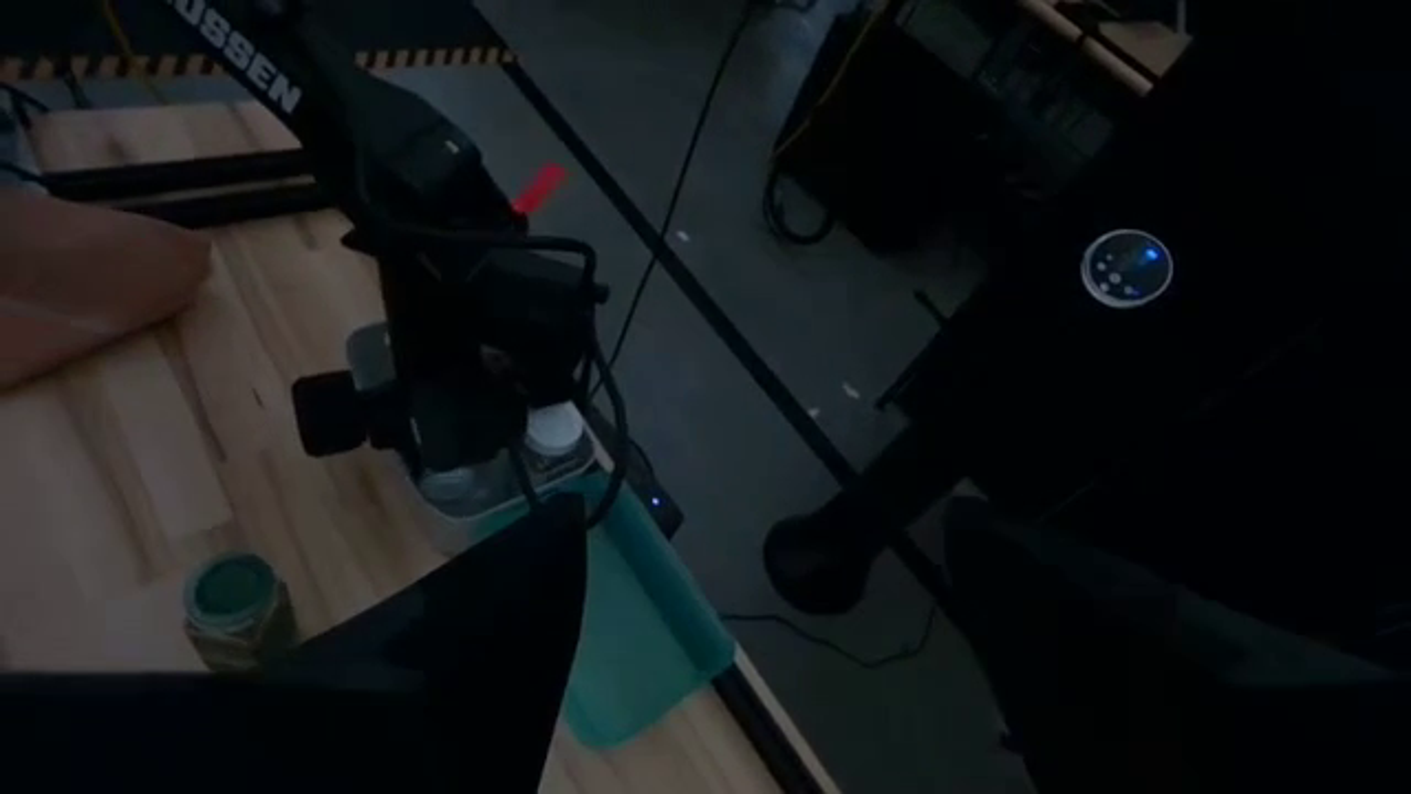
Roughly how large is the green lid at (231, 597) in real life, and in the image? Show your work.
True span: about 4.3 cm
Endpoints: (231, 554), (231, 629)
Span in the image = 629 - 554 = 75 px
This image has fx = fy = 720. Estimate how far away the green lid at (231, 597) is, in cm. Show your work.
Depth = focal length * true span / span in the image = 720 * 4.3 / 75 = 41.3 cm
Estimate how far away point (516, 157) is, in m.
2.25
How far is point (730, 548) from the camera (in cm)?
166.8
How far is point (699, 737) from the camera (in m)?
0.56
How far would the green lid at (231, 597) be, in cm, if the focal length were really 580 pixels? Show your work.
Depth = focal length * true span / span in the image = 580 * 4.3 / 75 = 33.3 cm
